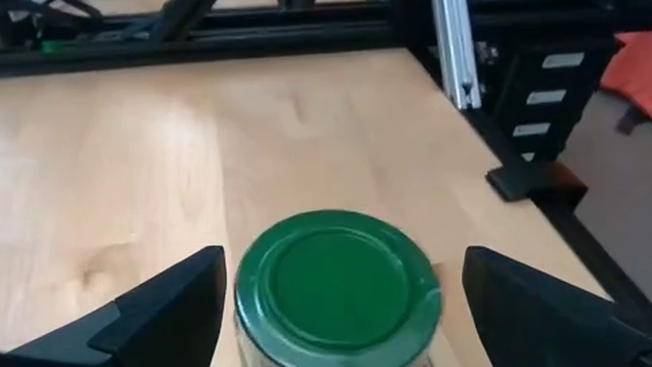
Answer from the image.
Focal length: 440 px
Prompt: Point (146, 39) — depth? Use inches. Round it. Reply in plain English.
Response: The camera is 14 inches from point (146, 39).

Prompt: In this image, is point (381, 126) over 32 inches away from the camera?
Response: no

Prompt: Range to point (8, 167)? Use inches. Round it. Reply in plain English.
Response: Its depth is about 11 inches.

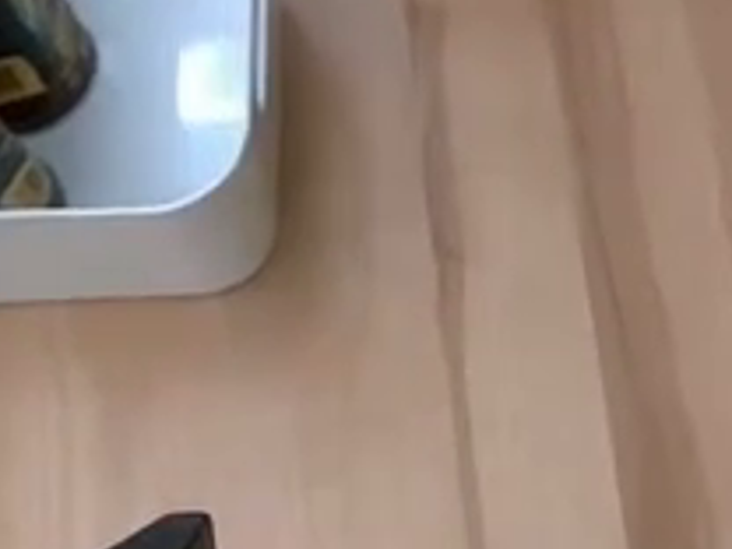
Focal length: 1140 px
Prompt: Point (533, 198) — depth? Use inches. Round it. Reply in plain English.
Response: The camera is 15 inches from point (533, 198).

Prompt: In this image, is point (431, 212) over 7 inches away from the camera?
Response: yes

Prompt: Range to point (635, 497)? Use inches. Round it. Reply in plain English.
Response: Its depth is about 13 inches.

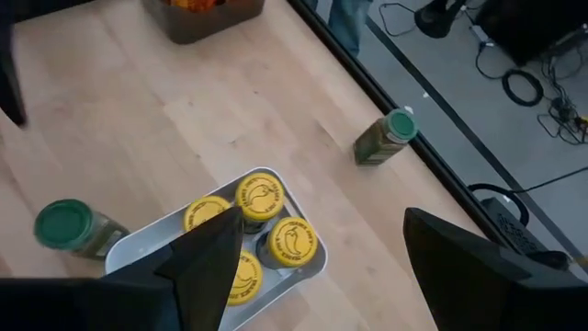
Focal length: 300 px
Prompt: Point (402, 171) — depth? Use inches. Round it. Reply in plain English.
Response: The camera is 19 inches from point (402, 171).

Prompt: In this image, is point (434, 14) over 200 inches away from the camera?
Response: no

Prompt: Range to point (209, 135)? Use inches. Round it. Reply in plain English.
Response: Its depth is about 17 inches.

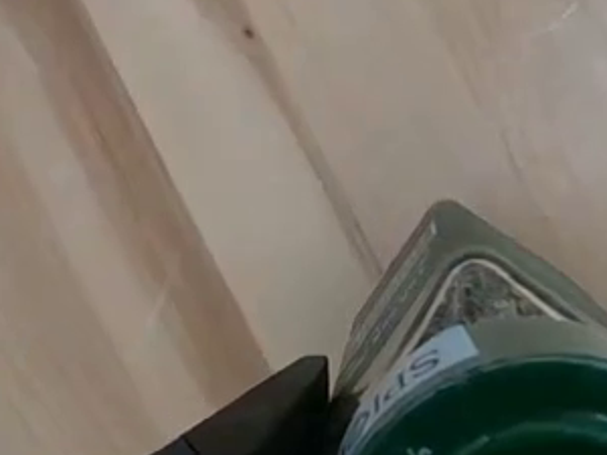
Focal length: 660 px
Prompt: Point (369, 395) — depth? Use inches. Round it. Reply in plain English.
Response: The camera is 3 inches from point (369, 395).

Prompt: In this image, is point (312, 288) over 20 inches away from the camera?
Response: no

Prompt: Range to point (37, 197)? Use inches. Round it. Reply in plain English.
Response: Its depth is about 9 inches.

